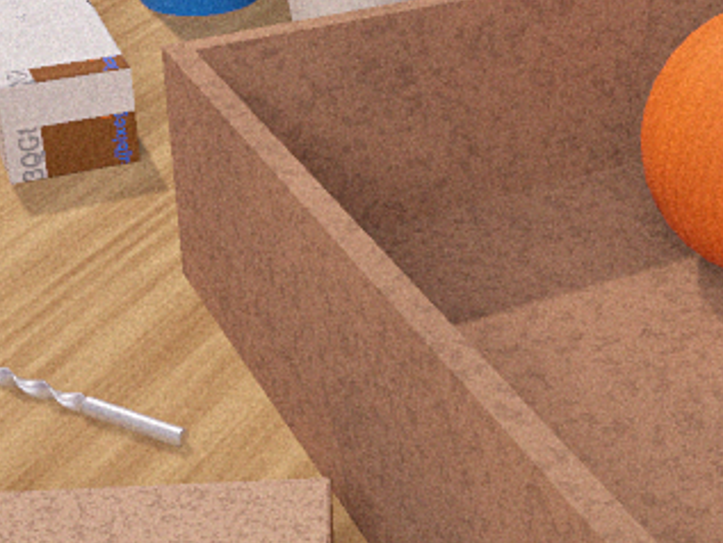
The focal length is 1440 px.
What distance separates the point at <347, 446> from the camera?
about 33.8 cm
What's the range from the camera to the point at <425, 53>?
about 43.6 cm
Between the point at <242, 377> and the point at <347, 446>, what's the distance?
about 6.8 cm
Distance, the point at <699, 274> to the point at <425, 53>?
about 10.7 cm
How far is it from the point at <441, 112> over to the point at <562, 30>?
about 4.8 cm
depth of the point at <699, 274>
about 43.0 cm
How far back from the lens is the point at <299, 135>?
about 43.1 cm
